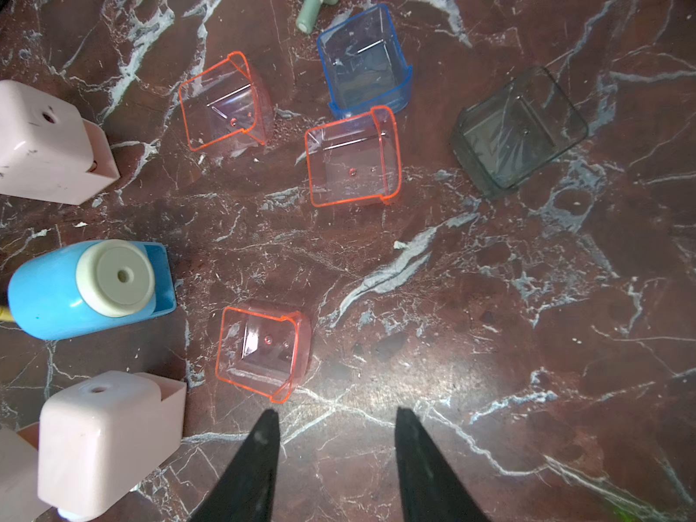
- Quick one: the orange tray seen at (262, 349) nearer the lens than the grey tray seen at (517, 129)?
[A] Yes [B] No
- [B]
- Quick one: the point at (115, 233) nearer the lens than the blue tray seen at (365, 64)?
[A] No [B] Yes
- [A]
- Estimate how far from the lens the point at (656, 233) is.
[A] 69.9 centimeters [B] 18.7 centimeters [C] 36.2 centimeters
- [B]
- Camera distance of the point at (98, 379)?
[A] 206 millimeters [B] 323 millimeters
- [A]
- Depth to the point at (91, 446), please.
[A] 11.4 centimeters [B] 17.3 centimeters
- [B]
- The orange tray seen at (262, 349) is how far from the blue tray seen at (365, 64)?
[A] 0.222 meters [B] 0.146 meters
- [A]
